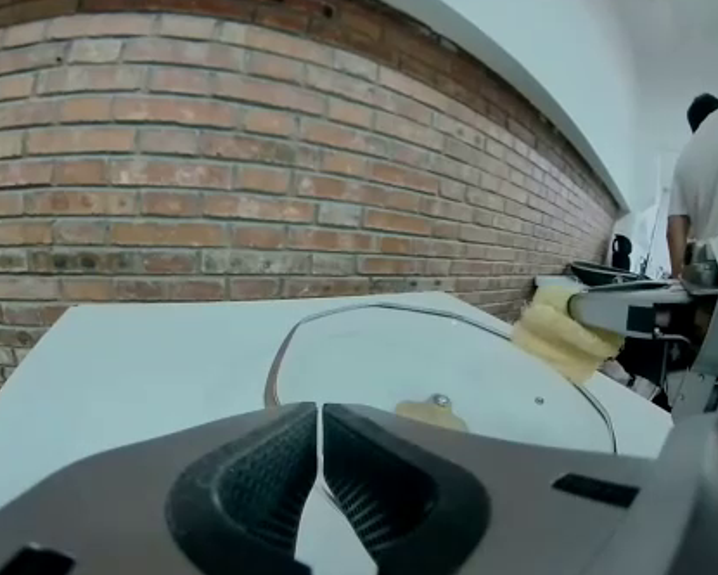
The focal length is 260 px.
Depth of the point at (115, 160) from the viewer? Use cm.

Approximately 31.3cm.

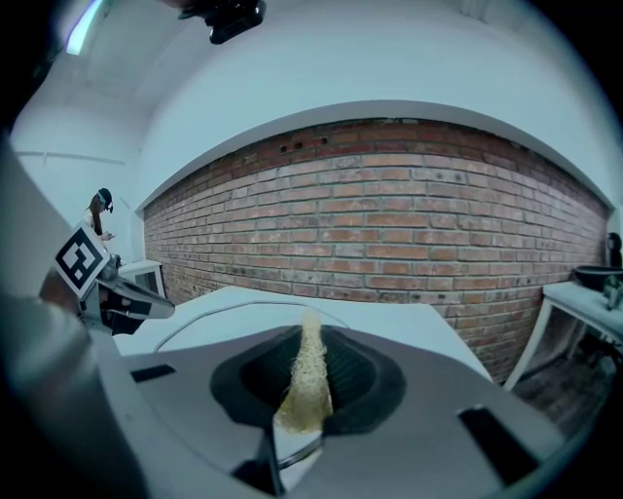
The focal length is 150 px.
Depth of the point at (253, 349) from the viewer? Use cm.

Approximately 6.7cm.

